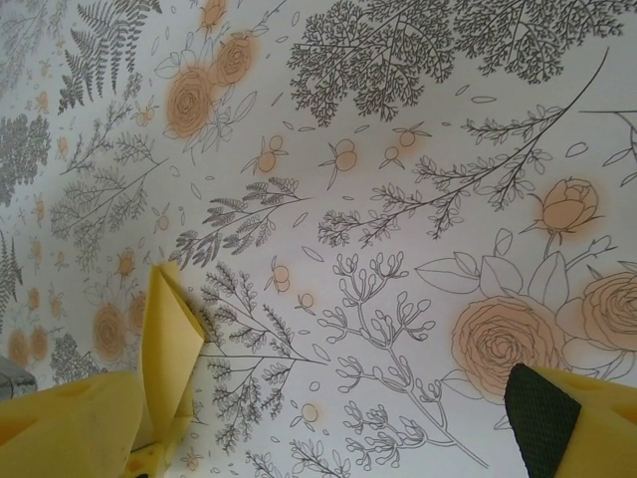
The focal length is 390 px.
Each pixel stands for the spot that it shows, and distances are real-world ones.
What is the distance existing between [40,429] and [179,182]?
7.74 inches

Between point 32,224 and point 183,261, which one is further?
point 32,224

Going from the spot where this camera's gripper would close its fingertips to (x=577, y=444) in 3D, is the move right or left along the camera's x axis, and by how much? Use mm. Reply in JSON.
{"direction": "right", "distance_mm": 46}

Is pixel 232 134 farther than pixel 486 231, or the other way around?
pixel 232 134

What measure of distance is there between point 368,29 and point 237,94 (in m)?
0.082

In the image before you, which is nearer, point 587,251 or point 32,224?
point 587,251

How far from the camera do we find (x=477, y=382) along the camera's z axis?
151 millimetres

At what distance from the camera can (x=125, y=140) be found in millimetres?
275

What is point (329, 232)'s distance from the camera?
0.187m

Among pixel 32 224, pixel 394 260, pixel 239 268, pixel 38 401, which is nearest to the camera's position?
pixel 38 401

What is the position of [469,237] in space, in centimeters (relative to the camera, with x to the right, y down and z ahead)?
(5.9, 0.0, 15.4)

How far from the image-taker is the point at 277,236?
20.3cm

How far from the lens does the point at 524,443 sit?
0.088 metres

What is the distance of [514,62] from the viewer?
5.81 inches

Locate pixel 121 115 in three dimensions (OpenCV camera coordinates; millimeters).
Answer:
(-144, -89, 279)

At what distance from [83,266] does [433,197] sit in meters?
0.272

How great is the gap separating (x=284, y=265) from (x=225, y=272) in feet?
0.136

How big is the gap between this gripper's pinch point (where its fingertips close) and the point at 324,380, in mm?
98

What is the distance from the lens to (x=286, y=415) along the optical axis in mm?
197

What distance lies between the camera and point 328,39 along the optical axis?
0.191 m

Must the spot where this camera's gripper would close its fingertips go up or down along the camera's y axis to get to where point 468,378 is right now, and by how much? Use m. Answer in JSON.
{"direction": "down", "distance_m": 0.020}

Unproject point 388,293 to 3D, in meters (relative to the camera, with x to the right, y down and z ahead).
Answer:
(0.029, 0.024, 0.171)

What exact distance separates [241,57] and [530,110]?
6.14 inches

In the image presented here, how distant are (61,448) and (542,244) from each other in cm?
15.0

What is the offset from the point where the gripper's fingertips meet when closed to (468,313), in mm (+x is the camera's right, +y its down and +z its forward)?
(57, -6, 60)

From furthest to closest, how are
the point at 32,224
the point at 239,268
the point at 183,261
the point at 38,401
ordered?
the point at 32,224
the point at 183,261
the point at 239,268
the point at 38,401

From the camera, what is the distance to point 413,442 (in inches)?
6.41
